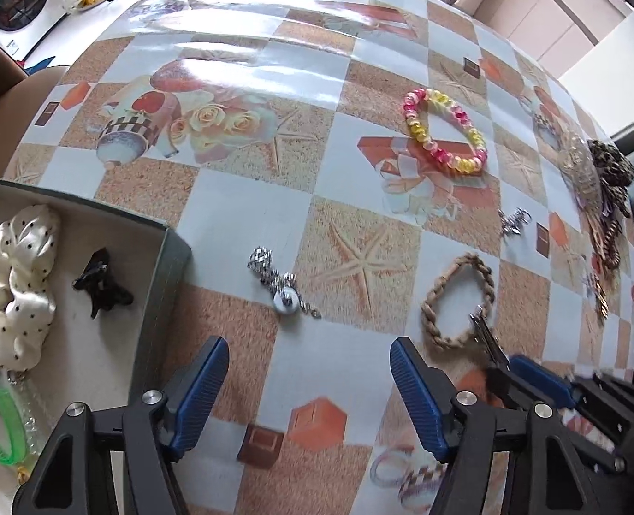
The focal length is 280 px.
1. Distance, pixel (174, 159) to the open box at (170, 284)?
About 7.8 centimeters
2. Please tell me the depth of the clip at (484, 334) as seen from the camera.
About 14.9 centimeters
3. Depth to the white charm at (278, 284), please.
About 14.0 centimeters
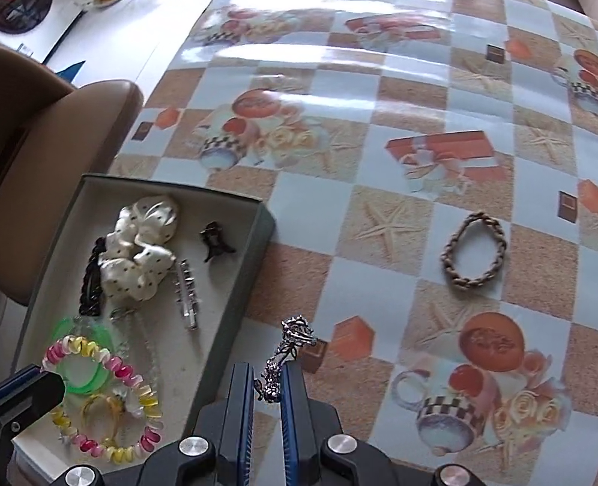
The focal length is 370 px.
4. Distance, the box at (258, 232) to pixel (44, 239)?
About 48.2 centimeters
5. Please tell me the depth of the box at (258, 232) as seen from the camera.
About 27.3 centimeters
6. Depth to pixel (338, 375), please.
About 24.9 centimeters
